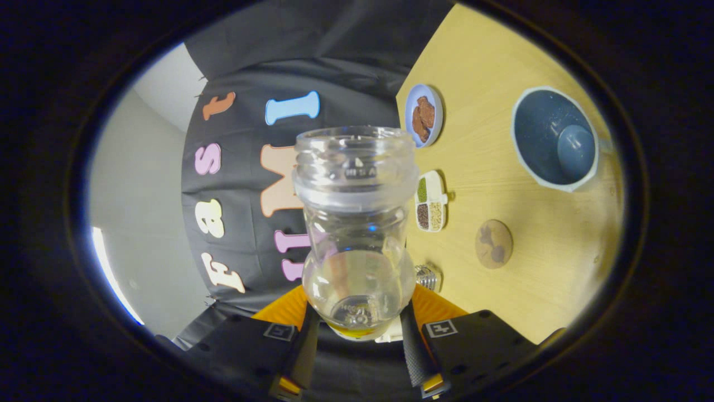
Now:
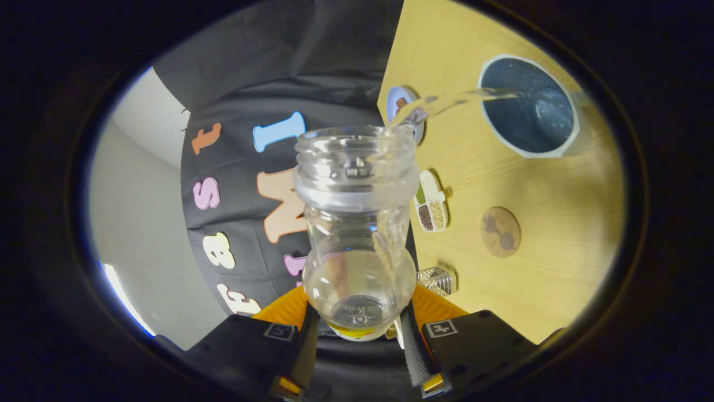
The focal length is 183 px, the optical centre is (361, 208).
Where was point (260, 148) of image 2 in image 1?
[270, 121]
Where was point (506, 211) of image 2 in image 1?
[504, 226]
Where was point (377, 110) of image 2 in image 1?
[395, 103]
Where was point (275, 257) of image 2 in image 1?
[266, 231]
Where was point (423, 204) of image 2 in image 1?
[423, 203]
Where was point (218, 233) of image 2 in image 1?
[213, 200]
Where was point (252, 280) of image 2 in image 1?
[238, 252]
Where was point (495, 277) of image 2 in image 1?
[478, 285]
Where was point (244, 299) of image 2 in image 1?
[227, 271]
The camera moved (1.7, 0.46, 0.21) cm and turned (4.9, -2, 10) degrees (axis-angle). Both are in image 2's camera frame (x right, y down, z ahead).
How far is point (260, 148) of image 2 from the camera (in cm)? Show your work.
Match in image 1: (270, 121)
Lens distortion: too large to triangulate
Depth ~ 78.7 cm
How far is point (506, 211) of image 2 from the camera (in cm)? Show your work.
Match in image 1: (504, 226)
Lens distortion: too large to triangulate
Depth ~ 19.8 cm
